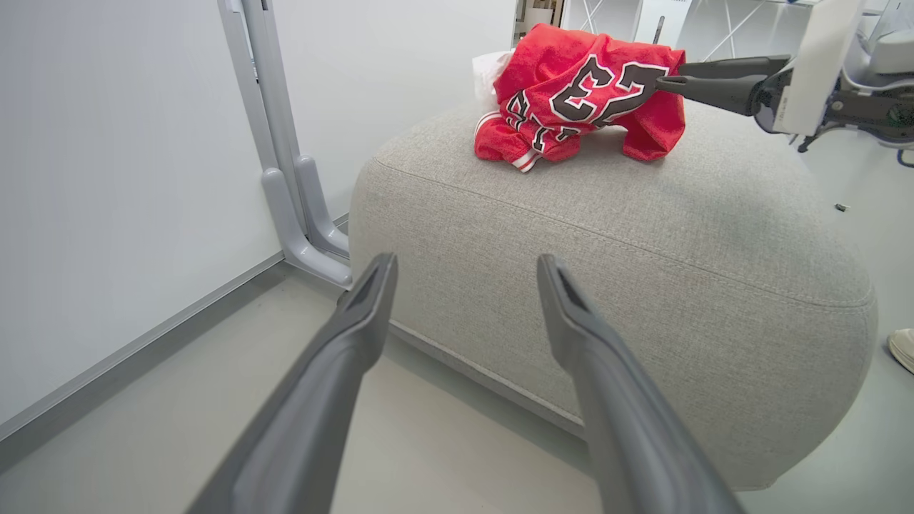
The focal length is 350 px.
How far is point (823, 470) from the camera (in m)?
0.42
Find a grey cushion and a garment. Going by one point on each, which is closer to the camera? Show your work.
Grey cushion: pixel (725, 283), depth ≈ 26.3 cm
Garment: pixel (573, 84), depth ≈ 31.4 cm
Comparison: 26.3 < 31.4
Closer to the camera: grey cushion
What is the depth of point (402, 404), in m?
0.49
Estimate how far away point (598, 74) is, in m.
0.33
